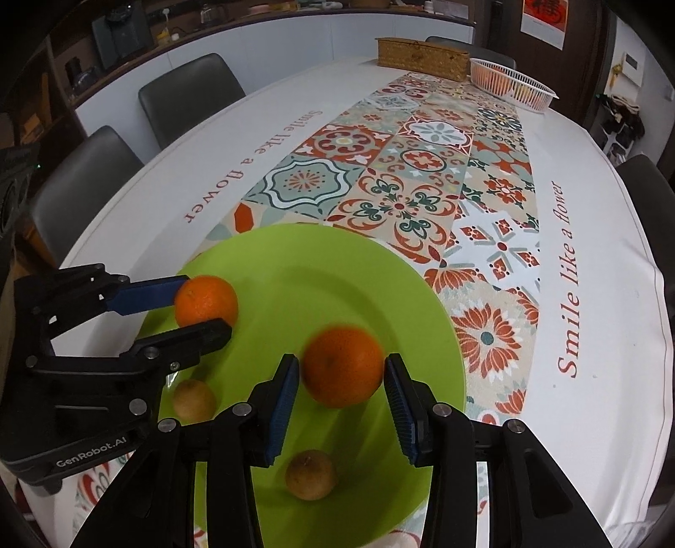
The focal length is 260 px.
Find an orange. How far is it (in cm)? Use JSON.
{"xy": [343, 360], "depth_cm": 10.3}
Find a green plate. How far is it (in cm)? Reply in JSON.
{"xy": [298, 280], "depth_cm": 17.6}
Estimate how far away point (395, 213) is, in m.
0.215
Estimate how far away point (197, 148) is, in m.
0.325
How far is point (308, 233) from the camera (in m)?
0.181
